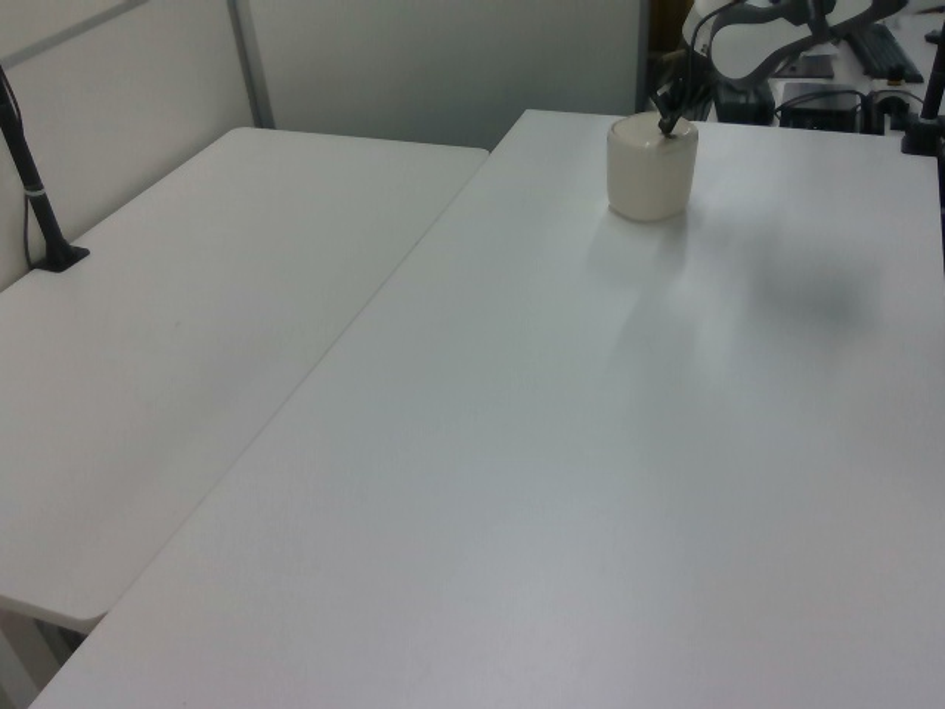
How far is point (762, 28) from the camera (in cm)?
107.0
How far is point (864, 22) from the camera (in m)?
0.995
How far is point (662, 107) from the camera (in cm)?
134.8
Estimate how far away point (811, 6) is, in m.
1.020
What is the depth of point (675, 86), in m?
1.321
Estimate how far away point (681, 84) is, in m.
1.323
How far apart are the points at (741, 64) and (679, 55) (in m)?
0.205
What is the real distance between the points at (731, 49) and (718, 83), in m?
0.278
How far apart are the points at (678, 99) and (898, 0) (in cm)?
41.8
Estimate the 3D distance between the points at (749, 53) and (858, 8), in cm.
13.7
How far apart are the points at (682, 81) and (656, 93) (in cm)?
4.1
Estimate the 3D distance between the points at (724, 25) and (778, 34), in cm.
7.3
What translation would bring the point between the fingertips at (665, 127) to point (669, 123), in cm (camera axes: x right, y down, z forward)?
0.2, -0.1, -2.4
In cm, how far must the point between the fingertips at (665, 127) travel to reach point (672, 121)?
3.0
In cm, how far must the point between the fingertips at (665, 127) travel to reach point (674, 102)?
6.9
